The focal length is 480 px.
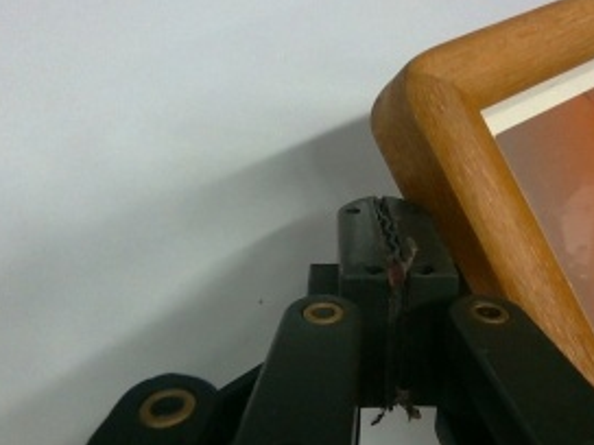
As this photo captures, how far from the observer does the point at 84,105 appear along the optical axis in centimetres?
14.6

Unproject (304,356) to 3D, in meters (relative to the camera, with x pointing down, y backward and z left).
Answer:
(0.018, -0.063, -0.001)

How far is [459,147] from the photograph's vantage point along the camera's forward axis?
0.273 ft

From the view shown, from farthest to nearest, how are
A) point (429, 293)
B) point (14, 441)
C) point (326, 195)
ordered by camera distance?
point (326, 195)
point (14, 441)
point (429, 293)

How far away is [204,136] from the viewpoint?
0.146 m

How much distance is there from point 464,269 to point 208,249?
0.242 ft

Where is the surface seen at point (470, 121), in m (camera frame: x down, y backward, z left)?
(-0.019, -0.084, -0.032)

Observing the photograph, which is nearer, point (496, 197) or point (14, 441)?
point (496, 197)

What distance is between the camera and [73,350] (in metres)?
0.118

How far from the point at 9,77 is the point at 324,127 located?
9.5 centimetres

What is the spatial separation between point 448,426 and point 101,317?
0.087 metres

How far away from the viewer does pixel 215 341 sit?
12.2cm

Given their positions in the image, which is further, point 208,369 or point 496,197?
point 208,369

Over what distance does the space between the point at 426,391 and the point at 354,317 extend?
0.021 metres

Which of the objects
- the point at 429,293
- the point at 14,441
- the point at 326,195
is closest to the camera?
the point at 429,293

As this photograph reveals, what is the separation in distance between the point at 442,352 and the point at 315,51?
0.120m

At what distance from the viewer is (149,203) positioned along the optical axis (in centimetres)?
13.5

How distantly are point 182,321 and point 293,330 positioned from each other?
2.43 inches

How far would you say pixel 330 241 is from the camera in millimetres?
136

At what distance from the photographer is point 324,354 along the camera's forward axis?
0.209 feet

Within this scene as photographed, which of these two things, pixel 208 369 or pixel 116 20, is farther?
pixel 116 20

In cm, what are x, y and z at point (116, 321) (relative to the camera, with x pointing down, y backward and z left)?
(2.5, -12.2, 4.5)

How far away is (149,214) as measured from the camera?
13.4cm
